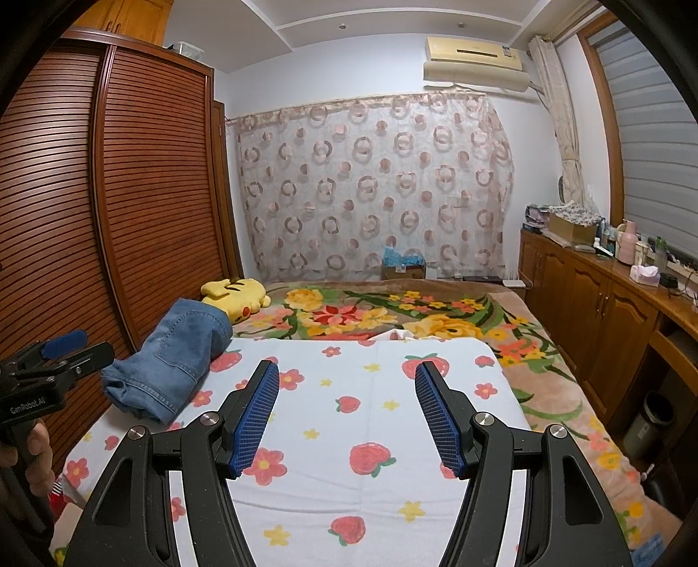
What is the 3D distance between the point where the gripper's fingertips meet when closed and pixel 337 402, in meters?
0.360

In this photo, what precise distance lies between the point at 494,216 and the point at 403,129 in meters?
1.013

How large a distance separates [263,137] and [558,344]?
107.03 inches

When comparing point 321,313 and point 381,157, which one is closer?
point 321,313

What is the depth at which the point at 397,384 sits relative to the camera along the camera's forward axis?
0.486m

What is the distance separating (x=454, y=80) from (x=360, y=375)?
7.378 feet

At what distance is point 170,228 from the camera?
900 millimetres

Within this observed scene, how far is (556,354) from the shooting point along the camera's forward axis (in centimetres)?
85.4

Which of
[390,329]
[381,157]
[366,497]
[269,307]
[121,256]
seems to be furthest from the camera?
[381,157]

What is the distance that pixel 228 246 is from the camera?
1334 mm

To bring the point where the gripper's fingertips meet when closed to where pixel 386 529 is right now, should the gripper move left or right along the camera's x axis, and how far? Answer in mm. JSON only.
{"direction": "right", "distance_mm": 50}

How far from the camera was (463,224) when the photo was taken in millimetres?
1999

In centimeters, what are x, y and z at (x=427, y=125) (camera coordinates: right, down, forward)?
(65.1, -135.9, 173.8)

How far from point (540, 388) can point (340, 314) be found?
918 mm

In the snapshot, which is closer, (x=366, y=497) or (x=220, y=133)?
(x=366, y=497)

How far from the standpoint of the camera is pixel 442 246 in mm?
2106

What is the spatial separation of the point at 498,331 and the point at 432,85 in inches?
75.37

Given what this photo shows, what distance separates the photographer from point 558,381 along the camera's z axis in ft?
2.376

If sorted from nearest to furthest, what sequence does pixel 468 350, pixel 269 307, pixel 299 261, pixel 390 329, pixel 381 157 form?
pixel 468 350
pixel 390 329
pixel 269 307
pixel 381 157
pixel 299 261

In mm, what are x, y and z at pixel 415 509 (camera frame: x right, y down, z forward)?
(90, 265, 261)

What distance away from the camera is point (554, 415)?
602 millimetres

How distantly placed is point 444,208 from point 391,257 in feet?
1.959

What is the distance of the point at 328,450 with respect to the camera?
0.365 meters

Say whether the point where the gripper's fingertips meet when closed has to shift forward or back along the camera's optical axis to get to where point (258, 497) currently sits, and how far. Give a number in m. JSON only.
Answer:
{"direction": "forward", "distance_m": 0.158}

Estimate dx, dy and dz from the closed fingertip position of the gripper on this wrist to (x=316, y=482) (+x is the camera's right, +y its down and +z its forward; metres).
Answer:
(-0.039, 0.214, 0.183)

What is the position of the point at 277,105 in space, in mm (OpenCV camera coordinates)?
(-561, -1634, 1816)

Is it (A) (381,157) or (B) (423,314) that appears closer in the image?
(B) (423,314)
